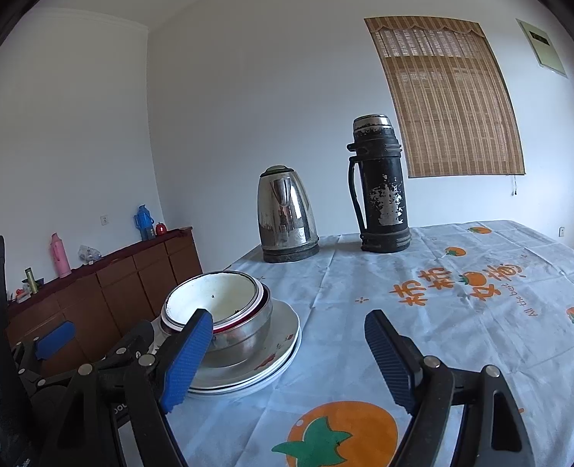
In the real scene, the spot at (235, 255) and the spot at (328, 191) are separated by 1.12 m, point to point.
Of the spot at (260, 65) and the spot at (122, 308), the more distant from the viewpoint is the spot at (260, 65).
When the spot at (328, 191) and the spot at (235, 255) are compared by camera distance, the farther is the spot at (235, 255).
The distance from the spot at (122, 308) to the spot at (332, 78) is 2.53 m.
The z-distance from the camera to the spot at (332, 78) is 1.60 m.
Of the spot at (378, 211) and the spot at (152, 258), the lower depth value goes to the spot at (378, 211).
